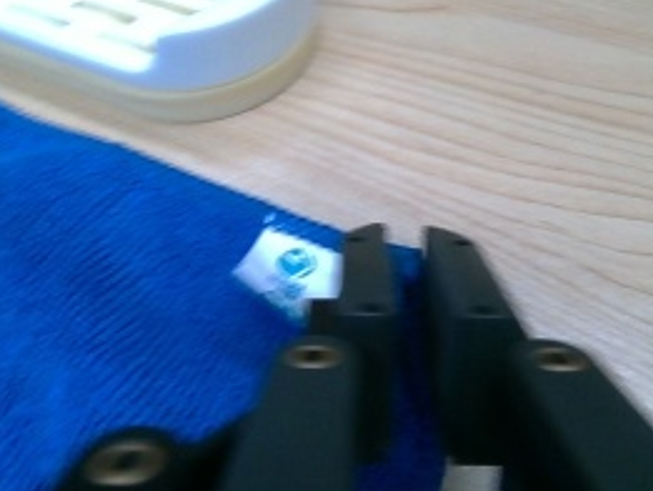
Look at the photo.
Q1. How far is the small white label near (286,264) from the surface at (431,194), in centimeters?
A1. Around 3.9 centimetres

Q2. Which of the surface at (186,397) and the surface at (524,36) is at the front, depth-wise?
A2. The surface at (186,397)

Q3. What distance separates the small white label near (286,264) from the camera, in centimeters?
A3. Around 11.6 centimetres

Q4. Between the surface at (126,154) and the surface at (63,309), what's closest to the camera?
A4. The surface at (63,309)

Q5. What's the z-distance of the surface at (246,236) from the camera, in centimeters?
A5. Around 12.2 centimetres

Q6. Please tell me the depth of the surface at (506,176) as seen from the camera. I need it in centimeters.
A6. Around 13.0 centimetres

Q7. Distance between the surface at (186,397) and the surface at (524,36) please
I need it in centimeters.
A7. Around 13.4 centimetres

